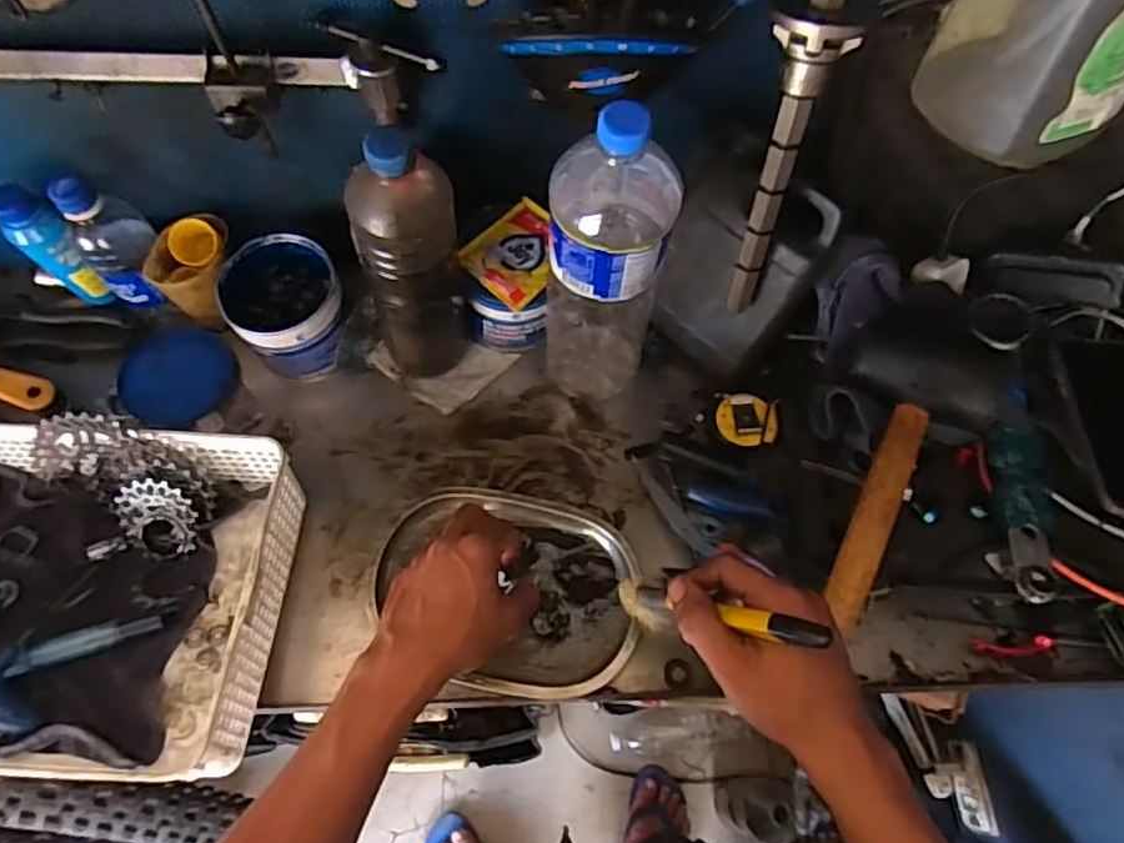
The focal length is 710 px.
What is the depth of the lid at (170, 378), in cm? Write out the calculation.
Endpoints: (117, 377), (239, 377)
Physical size: about 11.6 cm
Size in the image = 239 - 117 = 122 px
Distance from the camera = focal length * physical size / size in the image = 710 * 11.6 / 122 = 67.5 cm
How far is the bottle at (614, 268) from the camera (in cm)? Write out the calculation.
Endpoints: (640, 103), (562, 391)
Physical size: about 23.3 cm
Size in the image = sqrt((640 - 562)^2 + (391 - 103)^2) = 298 px
Distance from the camera = focal length * physical size / size in the image = 710 * 23.3 / 298 = 55.5 cm
